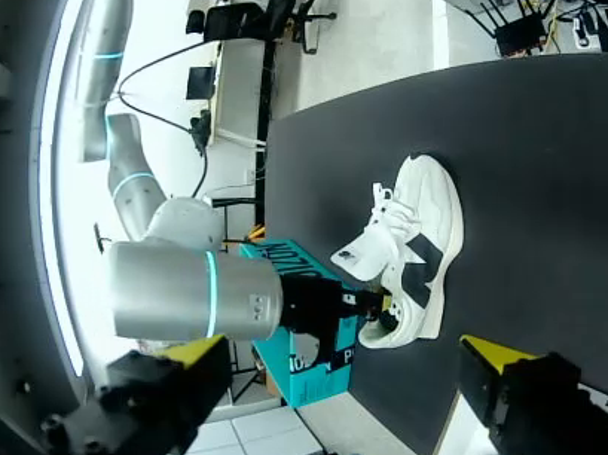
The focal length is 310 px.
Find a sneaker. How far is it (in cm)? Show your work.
Pixel: (412, 238)
Endpoints: (372, 347), (422, 155)
Size in the image = sqrt((422 - 372)**2 + (347 - 155)**2) = 198 px
True size ~ 28.4 cm
Depth = focal length * true size / size in the image = 310 * 28.4 / 198 = 44.5 cm
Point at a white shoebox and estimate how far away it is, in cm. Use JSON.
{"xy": [466, 446], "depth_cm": 38.3}
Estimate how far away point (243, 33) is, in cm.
202.0
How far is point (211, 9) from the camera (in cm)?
202.1
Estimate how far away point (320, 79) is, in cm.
228.3
